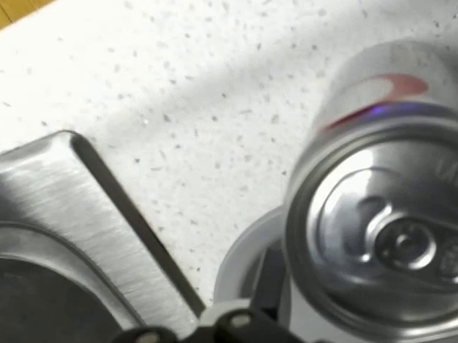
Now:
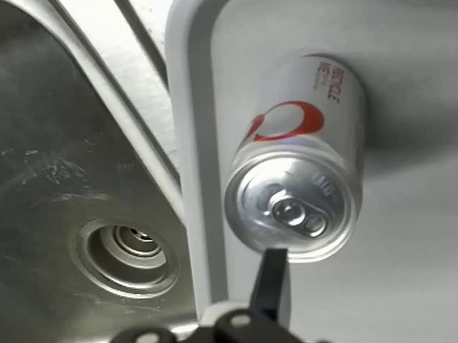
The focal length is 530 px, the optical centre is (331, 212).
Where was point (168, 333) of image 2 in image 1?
on the gripper
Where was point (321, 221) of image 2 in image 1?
moved
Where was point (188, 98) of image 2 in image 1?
out of view
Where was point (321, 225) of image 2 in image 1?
moved
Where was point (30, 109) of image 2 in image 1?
[59, 325]
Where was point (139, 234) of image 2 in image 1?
out of view
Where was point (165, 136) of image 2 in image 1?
out of view
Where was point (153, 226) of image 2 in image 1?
out of view
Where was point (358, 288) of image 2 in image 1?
out of view
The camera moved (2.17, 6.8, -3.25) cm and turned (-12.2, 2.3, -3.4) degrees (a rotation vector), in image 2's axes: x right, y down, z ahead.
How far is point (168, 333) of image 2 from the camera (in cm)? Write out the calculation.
Same point in image 1: it moves with the camera, so can't triangulate
Depth by eye: about 11.0 cm
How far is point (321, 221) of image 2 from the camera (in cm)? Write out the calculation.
Same point in image 1: it moved, so can't triangulate
Depth by eye: about 20.9 cm
